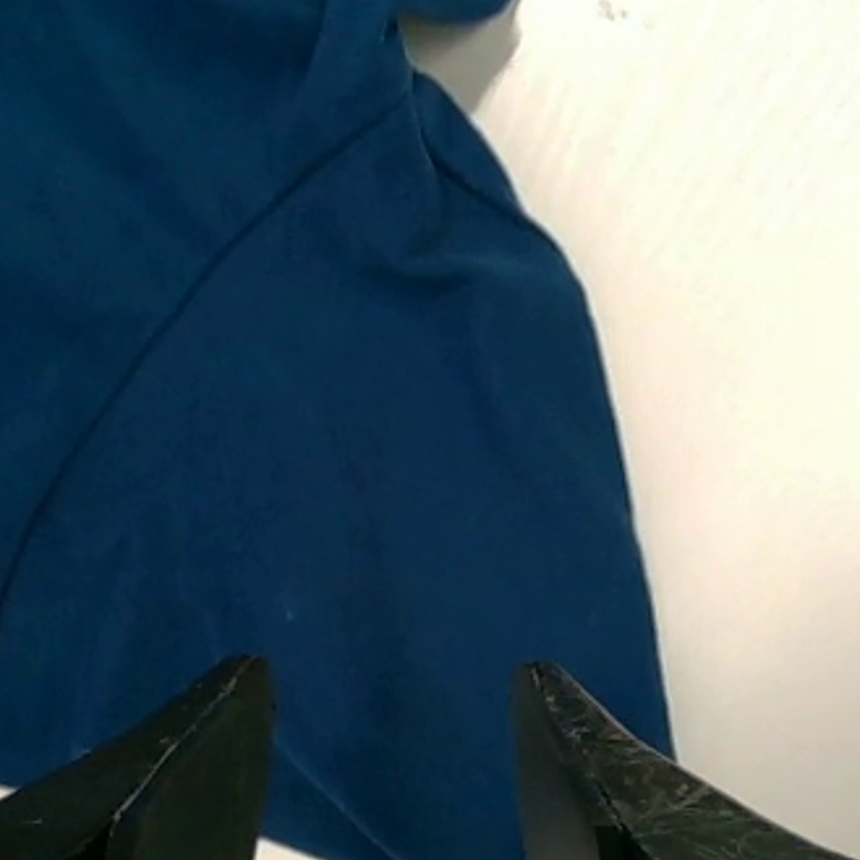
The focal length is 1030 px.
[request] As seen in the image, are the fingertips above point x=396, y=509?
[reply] No.
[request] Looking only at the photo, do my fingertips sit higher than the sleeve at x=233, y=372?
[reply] No.
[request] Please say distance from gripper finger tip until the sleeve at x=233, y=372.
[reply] 9.0 cm.
